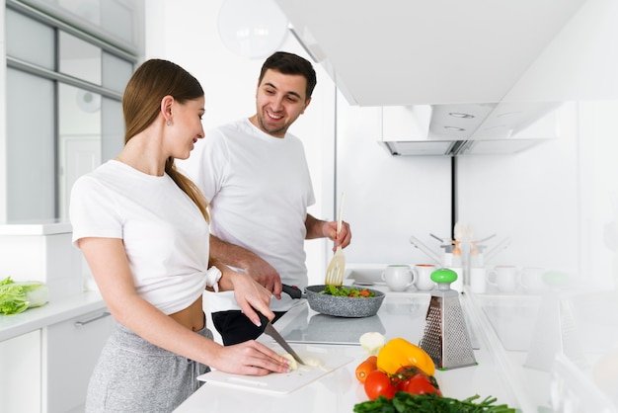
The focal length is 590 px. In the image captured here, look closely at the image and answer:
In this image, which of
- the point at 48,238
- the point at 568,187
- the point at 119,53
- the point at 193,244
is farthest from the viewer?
the point at 119,53

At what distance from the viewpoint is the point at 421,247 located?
2.62 meters

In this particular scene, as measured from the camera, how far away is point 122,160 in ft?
4.39

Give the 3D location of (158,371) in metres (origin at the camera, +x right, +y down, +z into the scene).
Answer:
(-0.33, 0.36, 1.29)

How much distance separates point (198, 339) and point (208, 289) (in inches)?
17.2

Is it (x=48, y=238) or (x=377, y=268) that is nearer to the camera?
(x=48, y=238)

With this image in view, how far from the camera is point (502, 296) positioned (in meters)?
1.27

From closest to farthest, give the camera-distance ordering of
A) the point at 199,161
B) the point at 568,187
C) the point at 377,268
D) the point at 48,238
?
the point at 568,187
the point at 199,161
the point at 48,238
the point at 377,268

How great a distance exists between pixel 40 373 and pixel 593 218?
214 cm

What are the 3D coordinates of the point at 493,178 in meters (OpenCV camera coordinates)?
(0.44, -0.07, 1.40)

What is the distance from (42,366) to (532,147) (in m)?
1.98

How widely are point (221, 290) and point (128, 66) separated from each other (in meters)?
4.10

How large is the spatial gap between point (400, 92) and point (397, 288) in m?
0.99

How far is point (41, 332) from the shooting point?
2.20 metres

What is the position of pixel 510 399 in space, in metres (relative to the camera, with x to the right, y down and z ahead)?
(0.34, 0.33, 1.00)

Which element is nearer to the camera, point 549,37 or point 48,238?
point 549,37

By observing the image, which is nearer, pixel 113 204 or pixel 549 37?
pixel 549 37

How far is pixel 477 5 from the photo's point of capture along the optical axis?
0.75m

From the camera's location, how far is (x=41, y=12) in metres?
4.02

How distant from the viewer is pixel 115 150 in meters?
4.98

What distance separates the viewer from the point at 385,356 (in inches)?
41.4

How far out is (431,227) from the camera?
3.20m

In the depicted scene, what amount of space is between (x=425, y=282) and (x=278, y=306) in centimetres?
62
